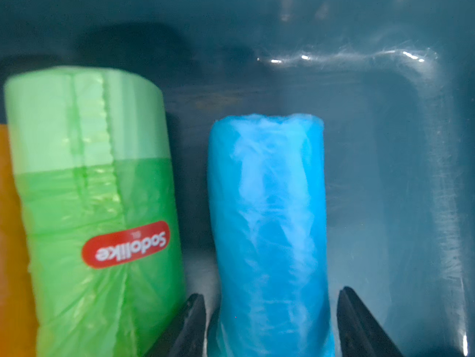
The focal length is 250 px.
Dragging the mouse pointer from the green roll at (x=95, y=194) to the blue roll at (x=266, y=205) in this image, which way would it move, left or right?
right
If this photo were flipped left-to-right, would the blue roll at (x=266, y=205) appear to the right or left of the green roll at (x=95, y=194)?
left
